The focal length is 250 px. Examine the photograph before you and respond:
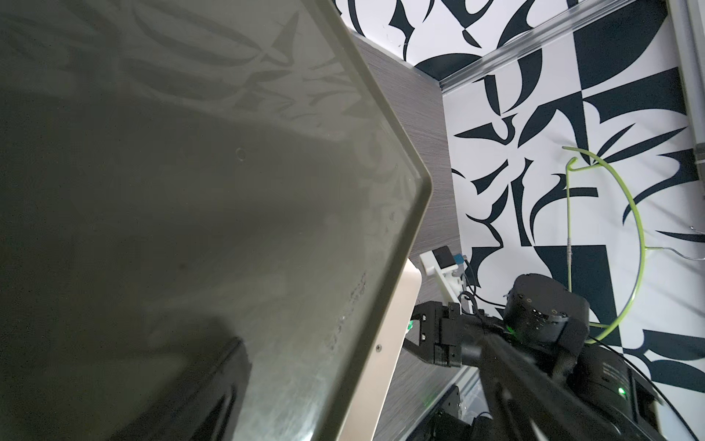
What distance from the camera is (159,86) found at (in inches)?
3.40

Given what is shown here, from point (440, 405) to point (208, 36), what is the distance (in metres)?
0.669

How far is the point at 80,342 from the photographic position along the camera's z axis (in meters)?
0.068

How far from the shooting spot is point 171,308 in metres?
0.082

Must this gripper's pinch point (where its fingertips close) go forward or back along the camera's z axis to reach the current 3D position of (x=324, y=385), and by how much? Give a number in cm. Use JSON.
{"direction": "forward", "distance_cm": 2.4}

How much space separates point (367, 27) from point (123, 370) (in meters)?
0.615

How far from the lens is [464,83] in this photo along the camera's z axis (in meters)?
0.745

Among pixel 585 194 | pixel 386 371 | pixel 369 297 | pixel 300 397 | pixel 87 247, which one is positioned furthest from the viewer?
pixel 585 194

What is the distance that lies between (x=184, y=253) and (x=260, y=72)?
0.261 feet

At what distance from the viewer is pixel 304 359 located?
0.114 m

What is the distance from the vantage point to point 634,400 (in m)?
0.245

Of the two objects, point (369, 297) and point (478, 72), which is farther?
point (478, 72)

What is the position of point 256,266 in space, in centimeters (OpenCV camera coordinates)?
(-4.3, 2.1, 10.3)

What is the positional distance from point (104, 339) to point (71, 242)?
27 millimetres

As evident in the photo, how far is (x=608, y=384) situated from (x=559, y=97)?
0.588 meters

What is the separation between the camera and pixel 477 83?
72.1 centimetres

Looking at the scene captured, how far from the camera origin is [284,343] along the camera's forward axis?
0.354 ft

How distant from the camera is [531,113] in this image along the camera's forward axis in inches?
24.81

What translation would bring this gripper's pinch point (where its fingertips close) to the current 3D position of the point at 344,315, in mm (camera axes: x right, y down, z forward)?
(-8, 1, 37)

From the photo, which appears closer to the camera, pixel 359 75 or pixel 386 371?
pixel 359 75

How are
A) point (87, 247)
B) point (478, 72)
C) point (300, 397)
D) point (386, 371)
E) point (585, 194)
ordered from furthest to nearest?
1. point (478, 72)
2. point (585, 194)
3. point (386, 371)
4. point (300, 397)
5. point (87, 247)

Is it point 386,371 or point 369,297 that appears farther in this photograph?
point 386,371

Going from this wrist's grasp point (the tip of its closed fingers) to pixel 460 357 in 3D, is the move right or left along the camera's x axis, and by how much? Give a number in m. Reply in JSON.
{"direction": "right", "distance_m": 0.115}

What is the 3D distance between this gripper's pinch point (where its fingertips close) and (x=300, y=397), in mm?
41

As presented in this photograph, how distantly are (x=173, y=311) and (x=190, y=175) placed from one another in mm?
45

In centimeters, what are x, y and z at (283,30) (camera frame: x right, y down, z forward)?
(-3.8, -8.5, 12.3)

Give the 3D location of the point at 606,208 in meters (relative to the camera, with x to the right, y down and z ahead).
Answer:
(0.541, -0.007, 0.539)
